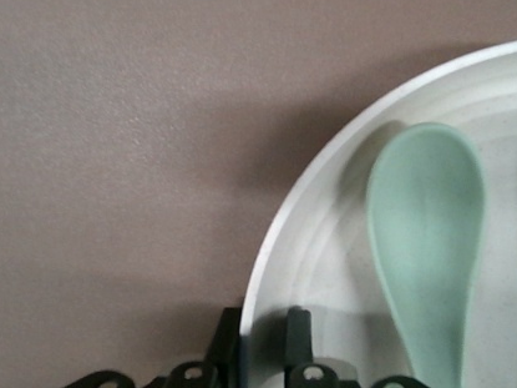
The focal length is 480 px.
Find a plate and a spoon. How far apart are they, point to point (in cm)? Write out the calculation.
Plate: at (317, 243), depth ≈ 14.8 cm
Spoon: at (429, 243), depth ≈ 14.6 cm
Difference across the image ≈ 3.4 cm
Depth difference = 14.8 - 14.6 = 0.2 cm
Distance = √(difference across the image² + depth difference²) = √(3.4² + 0.2²) = 3.4 cm
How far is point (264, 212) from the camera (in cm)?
15.7
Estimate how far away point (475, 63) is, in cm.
12.9
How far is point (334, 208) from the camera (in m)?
0.147
